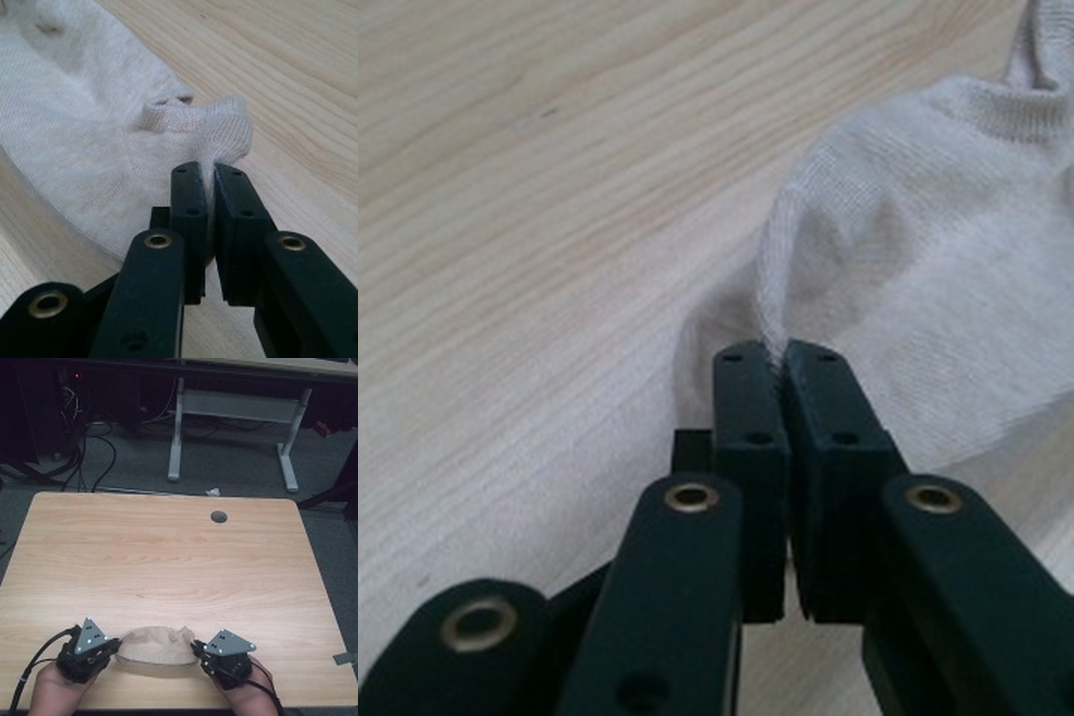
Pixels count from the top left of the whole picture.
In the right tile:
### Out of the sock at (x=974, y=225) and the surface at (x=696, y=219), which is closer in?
The sock at (x=974, y=225).

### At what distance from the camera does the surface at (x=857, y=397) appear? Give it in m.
0.088 m.

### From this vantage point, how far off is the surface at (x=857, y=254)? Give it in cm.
14.2 cm.

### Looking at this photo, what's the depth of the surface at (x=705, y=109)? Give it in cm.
20.7 cm.

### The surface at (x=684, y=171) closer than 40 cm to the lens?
Yes.

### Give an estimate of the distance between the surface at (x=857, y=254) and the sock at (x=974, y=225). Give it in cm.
3.0 cm.

